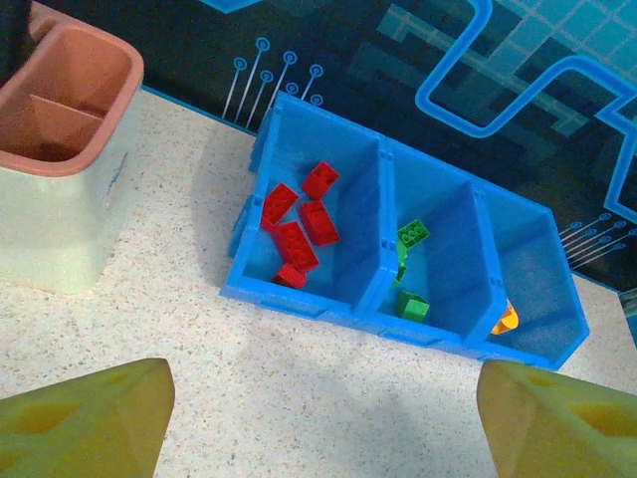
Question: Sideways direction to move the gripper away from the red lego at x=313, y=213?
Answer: Right.

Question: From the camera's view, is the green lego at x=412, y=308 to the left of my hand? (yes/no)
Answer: No.

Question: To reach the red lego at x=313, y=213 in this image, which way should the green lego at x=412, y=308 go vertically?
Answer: Up.

